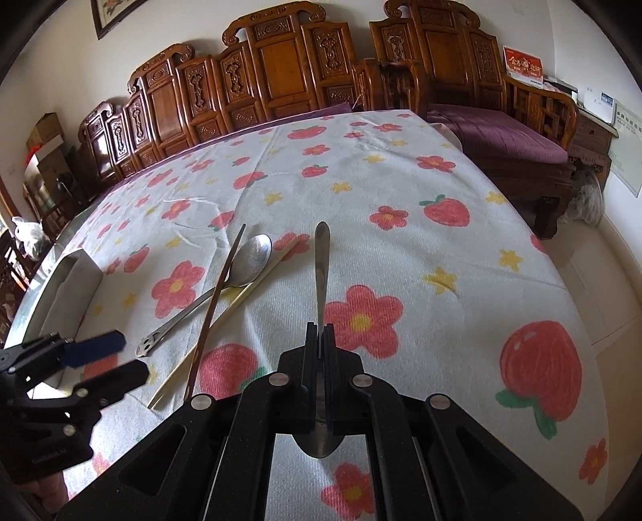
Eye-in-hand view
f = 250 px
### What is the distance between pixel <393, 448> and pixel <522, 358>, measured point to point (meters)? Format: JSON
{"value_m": 0.131}

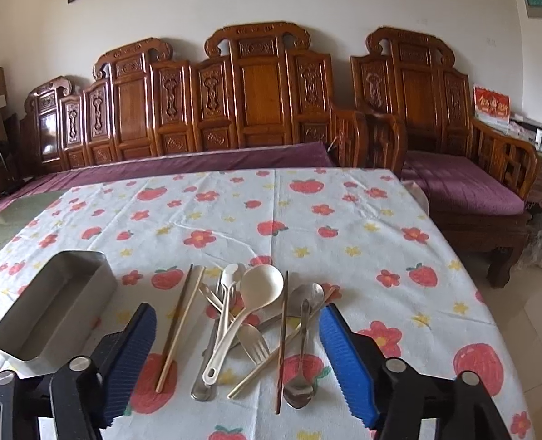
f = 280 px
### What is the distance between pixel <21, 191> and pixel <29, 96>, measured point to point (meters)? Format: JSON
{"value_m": 0.736}

